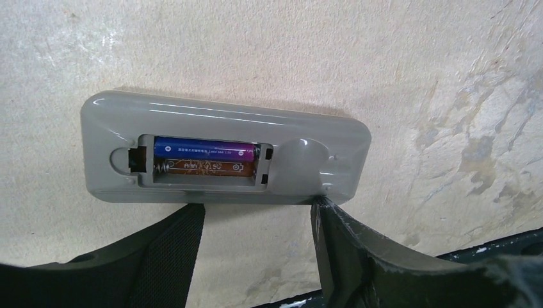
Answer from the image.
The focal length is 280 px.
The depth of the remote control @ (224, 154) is 5 inches.
